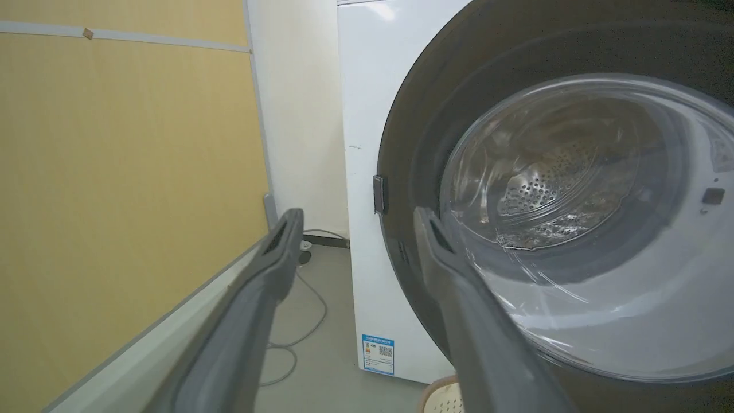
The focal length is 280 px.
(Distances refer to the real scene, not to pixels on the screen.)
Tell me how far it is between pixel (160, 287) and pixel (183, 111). About 48.3 centimetres
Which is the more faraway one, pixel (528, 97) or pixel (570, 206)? Pixel (570, 206)
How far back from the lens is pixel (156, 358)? About 74.1 centimetres
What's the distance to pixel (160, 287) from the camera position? About 75.1 centimetres
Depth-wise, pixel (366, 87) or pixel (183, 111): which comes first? Pixel (366, 87)
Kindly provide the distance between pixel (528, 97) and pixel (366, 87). About 21.5 centimetres
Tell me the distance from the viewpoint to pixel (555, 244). About 44.5 centimetres
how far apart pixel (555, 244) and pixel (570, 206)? About 6.6 centimetres
